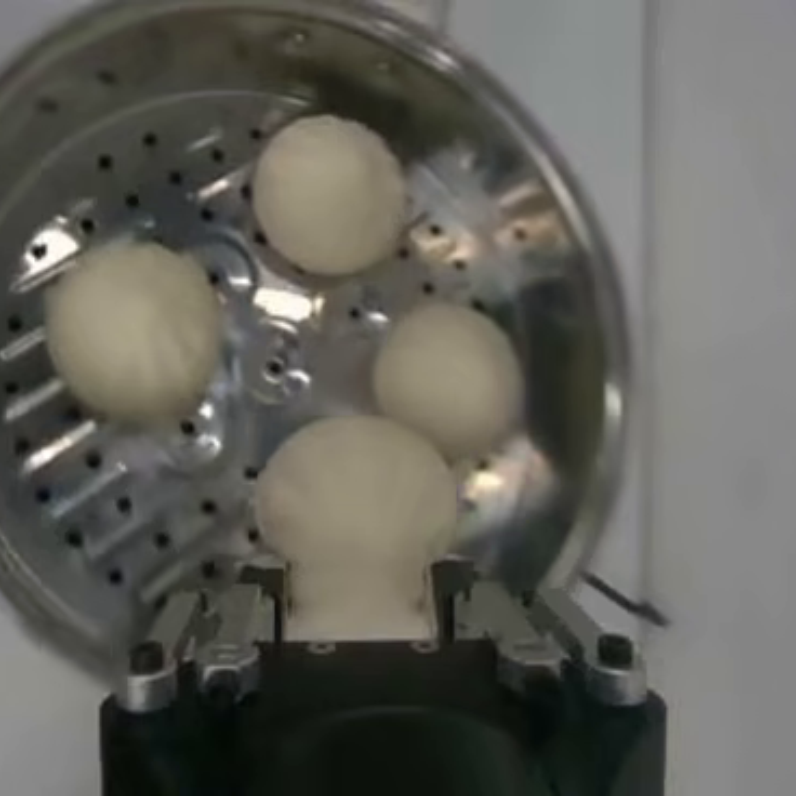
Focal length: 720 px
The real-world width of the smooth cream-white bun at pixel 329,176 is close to 7.1 cm.
